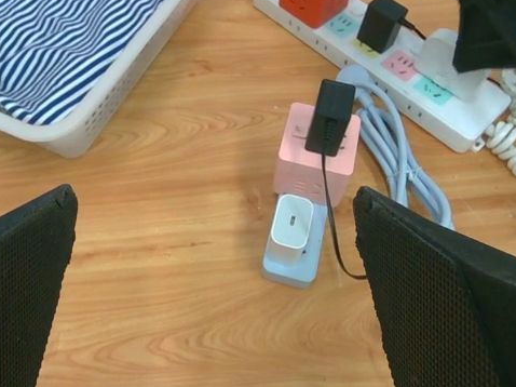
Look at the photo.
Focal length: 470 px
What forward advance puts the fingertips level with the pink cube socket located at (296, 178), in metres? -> Around 0.139 metres
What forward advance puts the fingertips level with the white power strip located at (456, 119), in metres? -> Around 0.225 metres
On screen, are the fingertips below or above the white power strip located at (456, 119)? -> Below
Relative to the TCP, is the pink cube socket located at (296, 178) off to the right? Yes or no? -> Yes
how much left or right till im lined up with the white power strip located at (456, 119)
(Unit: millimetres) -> Right: 232 millimetres
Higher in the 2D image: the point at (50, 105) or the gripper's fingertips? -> The point at (50, 105)
